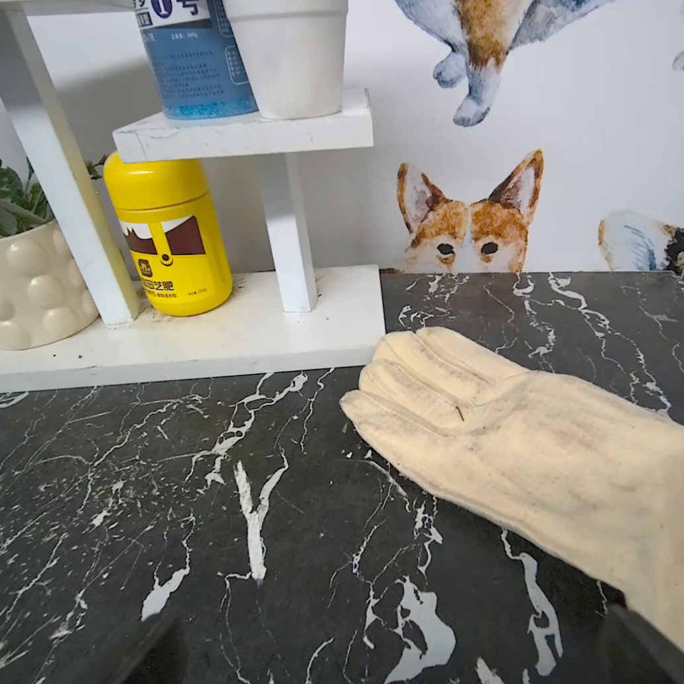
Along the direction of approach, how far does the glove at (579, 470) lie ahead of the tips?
14.0 cm.
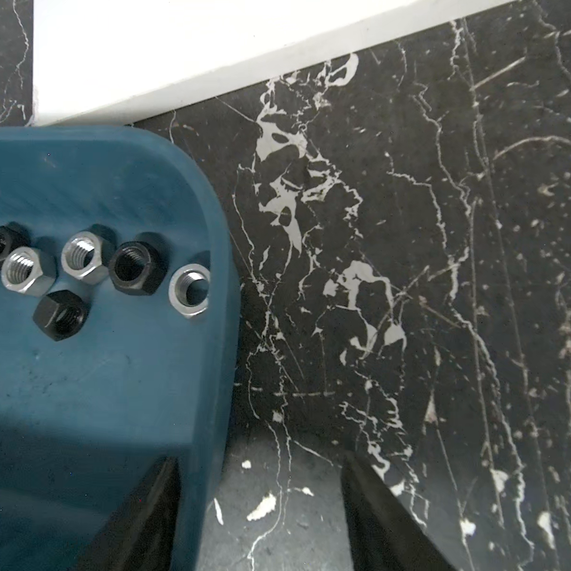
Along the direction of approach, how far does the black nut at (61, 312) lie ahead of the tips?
7.8 cm.
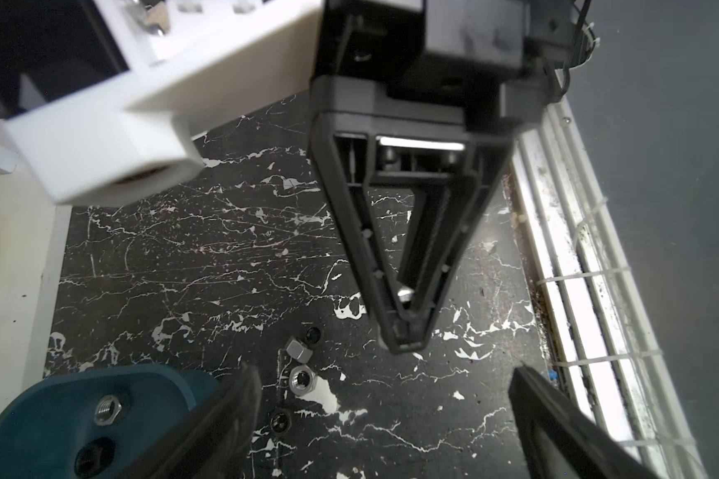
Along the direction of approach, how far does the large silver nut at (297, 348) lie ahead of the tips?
11.8 cm.
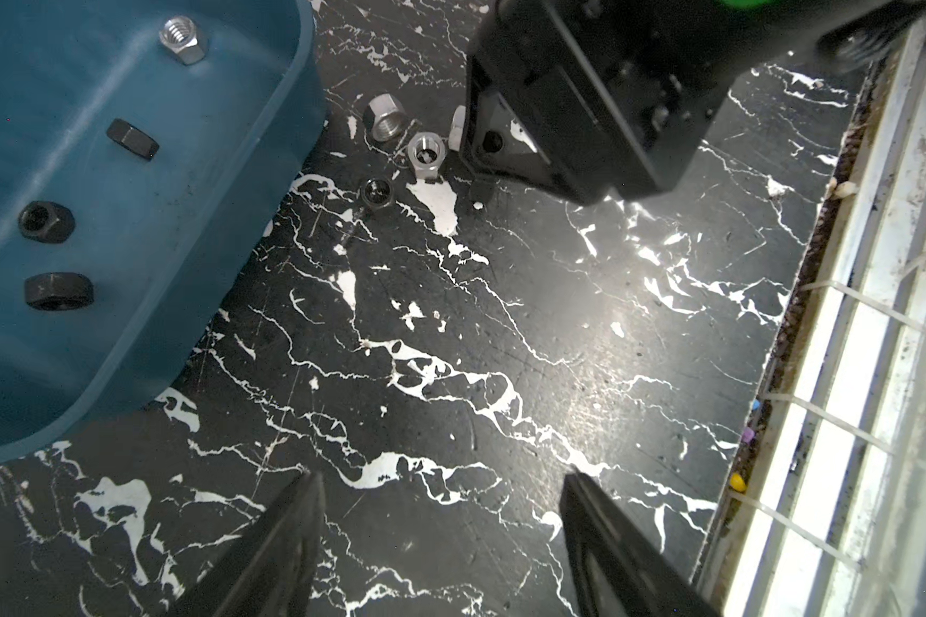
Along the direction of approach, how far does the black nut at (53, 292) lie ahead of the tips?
10.5 cm.
